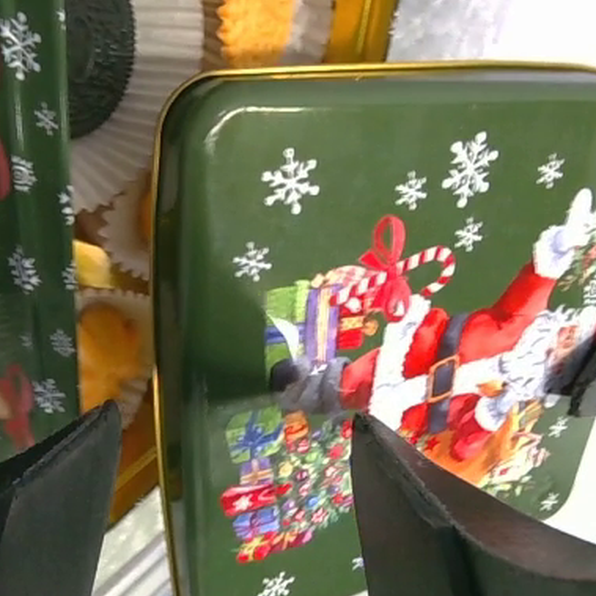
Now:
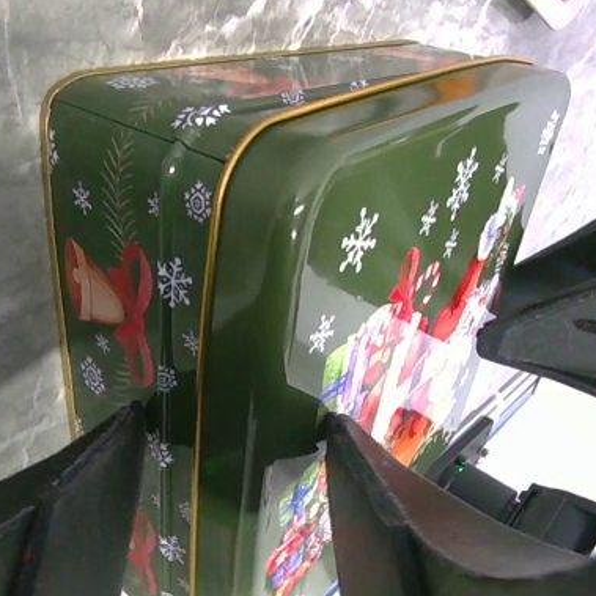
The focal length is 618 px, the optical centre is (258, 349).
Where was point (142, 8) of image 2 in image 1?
out of view
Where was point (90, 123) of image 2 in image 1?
out of view
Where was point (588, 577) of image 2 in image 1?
on the gripper
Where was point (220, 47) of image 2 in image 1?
out of view
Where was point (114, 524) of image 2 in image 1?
on the gripper
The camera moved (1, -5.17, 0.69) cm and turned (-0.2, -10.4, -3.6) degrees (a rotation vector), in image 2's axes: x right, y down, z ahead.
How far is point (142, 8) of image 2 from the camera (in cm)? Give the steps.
Match in image 1: out of view, so can't triangulate
Depth by eye ~ 14.1 cm
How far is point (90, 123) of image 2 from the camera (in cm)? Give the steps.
Match in image 1: out of view, so can't triangulate
Depth by eye ~ 12.0 cm
